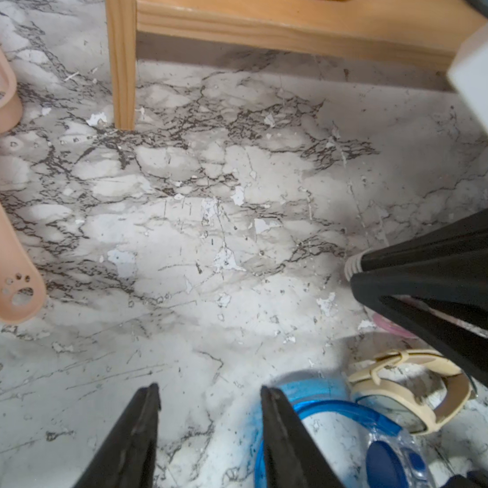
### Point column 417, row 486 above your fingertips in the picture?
no

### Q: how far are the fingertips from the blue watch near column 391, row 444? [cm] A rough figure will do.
11cm

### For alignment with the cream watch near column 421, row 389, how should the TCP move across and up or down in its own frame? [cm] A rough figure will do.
right by 13cm, then down by 7cm

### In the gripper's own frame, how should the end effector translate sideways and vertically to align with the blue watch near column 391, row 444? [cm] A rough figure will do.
right by 9cm, then down by 6cm

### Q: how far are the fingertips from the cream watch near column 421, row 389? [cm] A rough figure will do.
16cm

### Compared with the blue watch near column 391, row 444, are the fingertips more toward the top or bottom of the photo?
top

